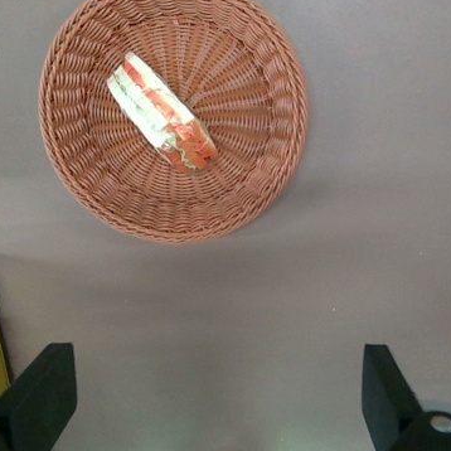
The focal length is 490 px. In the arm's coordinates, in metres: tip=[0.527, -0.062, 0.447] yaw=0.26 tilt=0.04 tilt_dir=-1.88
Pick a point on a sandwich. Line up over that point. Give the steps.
Sandwich: pixel (160, 112)
Spot straight below the gripper: (254, 167)
Offset right in the image: about -0.088 m
Offset up in the image: about 0.068 m
Image right, in the arm's axes = (cos(yaw), sin(yaw)) = (cos(0.26), sin(0.26)) = (0.966, 0.257)
Image up, in the arm's axes = (-sin(yaw), cos(yaw)) = (-0.257, 0.966)
Move = offset right * image right + offset up * image up = -0.088 * (0.966, 0.257) + 0.068 * (-0.257, 0.966) = (-0.102, 0.043) m
New position = tip + move = (0.527, -0.062) + (-0.102, 0.043) = (0.425, -0.019) m
Length of the move = sqrt((-0.102)^2 + 0.043^2) = 0.111 m
Lined up already (within 0.02 m)? 0.111 >= 0.02, so no
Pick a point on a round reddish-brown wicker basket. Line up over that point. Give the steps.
Round reddish-brown wicker basket: pixel (268, 170)
Spot straight below the gripper: (254, 167)
Offset right in the image: about 0.016 m
Offset up in the image: about -0.001 m
Image right, in the arm's axes = (cos(yaw), sin(yaw)) = (cos(0.26), sin(0.26)) = (0.966, 0.257)
Image up, in the arm's axes = (-sin(yaw), cos(yaw)) = (-0.257, 0.966)
Move = offset right * image right + offset up * image up = 0.016 * (0.966, 0.257) + (-0.001) * (-0.257, 0.966) = (0.016, 0.003) m
New position = tip + move = (0.527, -0.062) + (0.016, 0.003) = (0.543, -0.059) m
Length of the move = sqrt(0.016^2 + 0.003^2) = 0.016 m
Lined up already (within 0.02 m)? 0.016 < 0.02, so yes
